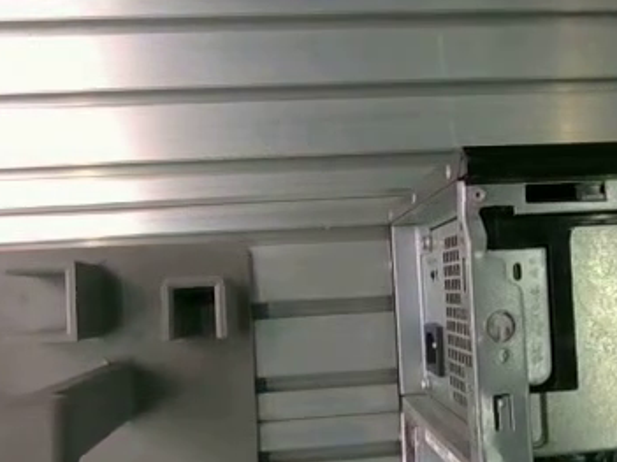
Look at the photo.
### Let me know the depth of point (120, 225). Give it in inches.
15.1 in.

### depth of point (285, 383)
Give it in inches.
Approximately 14.9 in.

### Any idea how far point (522, 448) is from point (531, 245) (inches)?
Around 2.5 in, point to point.

### How far off is point (531, 245) from whoever took this picture (inches)?
Roughly 8.5 in.

### Give the depth of point (262, 144) relative to the camera. Give it in inches.
Looks like 15.3 in.

### What depth would a depth sensor at the camera report for point (584, 187) (inches)?
Estimated at 8.7 in.

